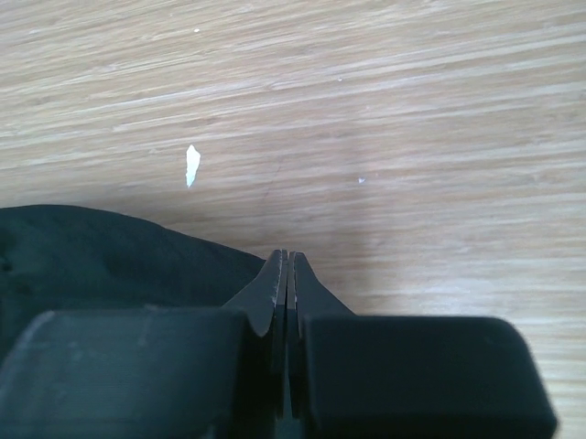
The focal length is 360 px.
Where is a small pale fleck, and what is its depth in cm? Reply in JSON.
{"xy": [194, 155], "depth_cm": 25.1}
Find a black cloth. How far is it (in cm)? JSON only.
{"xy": [68, 256], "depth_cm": 22.8}
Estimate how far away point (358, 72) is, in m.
0.229
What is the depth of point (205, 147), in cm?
24.9
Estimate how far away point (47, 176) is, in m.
0.281
